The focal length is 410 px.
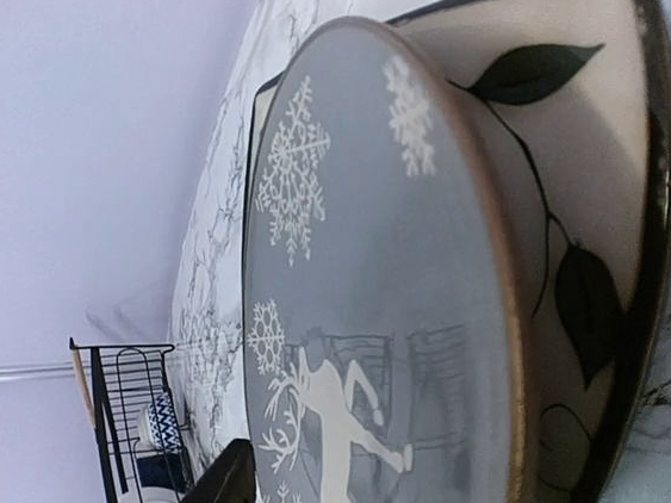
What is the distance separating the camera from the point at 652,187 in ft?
0.191

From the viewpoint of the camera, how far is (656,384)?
71 mm

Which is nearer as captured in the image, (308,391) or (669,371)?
(669,371)

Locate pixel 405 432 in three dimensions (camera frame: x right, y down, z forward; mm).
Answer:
(18, 47, 100)

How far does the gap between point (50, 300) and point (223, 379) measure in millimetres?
426

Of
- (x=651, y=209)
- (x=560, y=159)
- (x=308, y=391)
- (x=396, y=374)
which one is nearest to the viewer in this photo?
(x=651, y=209)

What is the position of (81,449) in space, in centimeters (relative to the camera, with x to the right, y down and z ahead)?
(-60.1, 47.0, 76.6)

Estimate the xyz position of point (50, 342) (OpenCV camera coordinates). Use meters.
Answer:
(-0.607, 0.195, 0.716)

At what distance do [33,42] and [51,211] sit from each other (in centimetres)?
23.7

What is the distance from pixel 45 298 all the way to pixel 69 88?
1.410 ft

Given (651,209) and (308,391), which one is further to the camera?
(308,391)

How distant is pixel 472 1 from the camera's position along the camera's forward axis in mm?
90

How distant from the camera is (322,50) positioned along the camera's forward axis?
11.4 cm

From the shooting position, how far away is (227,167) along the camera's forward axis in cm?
34.6

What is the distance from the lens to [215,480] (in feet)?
0.237

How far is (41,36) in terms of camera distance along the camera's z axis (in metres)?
0.253

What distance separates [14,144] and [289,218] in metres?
0.367

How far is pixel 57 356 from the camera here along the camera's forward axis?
0.781m

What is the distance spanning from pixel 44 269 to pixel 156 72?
15.00 inches

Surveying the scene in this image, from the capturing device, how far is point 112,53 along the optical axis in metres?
0.299

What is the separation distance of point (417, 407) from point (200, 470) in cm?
66.0

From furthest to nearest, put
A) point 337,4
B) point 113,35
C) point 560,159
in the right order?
point 113,35
point 337,4
point 560,159

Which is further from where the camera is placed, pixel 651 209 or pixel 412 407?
pixel 412 407
